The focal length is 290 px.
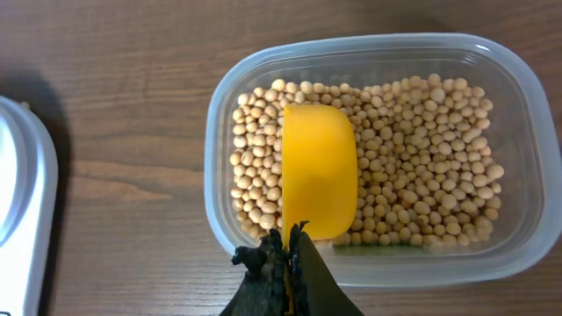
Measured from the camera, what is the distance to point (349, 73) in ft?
0.530

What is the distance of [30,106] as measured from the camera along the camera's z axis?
0.251 metres

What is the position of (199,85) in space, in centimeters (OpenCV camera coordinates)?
(-6.4, -5.8, 23.3)

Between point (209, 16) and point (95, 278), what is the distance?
0.230 m

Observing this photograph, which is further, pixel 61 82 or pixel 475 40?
pixel 61 82

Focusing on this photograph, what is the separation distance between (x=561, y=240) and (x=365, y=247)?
0.141 metres

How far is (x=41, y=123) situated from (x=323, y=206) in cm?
24.9

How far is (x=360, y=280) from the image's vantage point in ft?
0.422

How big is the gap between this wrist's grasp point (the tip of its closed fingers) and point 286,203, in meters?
0.022

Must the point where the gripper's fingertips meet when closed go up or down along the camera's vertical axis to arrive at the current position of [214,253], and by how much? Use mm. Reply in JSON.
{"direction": "down", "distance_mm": 35}

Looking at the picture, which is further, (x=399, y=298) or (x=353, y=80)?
(x=399, y=298)

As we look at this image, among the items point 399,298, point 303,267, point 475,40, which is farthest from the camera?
point 399,298

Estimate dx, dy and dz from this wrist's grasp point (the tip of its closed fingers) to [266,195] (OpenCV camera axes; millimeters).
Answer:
(-6, -14, 56)

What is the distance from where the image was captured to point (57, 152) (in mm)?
238

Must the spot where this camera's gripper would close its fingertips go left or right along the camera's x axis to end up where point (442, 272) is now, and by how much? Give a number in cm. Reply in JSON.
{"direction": "right", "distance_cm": 6.9}

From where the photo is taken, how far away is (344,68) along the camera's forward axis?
159 millimetres

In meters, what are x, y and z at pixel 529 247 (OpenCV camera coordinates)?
(0.104, 0.038, 0.117)

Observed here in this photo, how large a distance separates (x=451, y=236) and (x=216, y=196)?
0.118 meters

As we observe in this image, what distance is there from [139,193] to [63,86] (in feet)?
0.412

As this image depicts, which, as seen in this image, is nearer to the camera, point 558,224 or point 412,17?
point 558,224

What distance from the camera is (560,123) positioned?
0.632 ft

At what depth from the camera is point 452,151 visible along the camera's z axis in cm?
15.7

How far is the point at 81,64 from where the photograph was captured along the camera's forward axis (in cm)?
25.2

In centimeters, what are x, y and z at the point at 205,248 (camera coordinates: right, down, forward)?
(-5.3, 6.7, 20.8)

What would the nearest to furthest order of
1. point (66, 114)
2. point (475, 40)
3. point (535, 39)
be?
point (475, 40) < point (535, 39) < point (66, 114)

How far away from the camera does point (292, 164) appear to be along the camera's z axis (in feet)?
0.358

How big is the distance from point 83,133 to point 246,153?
0.170m
